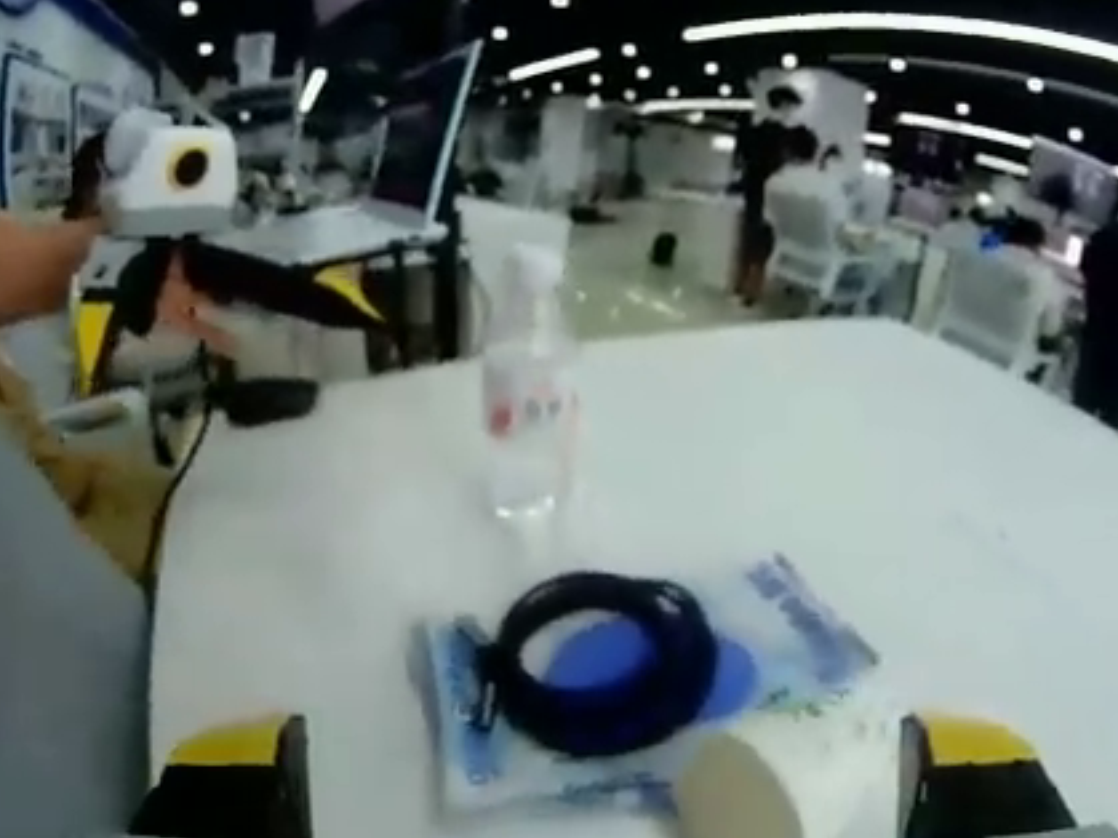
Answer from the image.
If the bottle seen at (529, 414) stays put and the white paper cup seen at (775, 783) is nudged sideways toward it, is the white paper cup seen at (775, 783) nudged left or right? left
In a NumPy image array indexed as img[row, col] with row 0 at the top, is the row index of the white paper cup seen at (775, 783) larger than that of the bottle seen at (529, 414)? yes
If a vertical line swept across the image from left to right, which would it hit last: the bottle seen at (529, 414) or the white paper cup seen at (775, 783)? the white paper cup
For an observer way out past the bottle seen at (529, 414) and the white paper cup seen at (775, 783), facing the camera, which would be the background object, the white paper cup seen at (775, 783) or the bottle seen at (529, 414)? the white paper cup
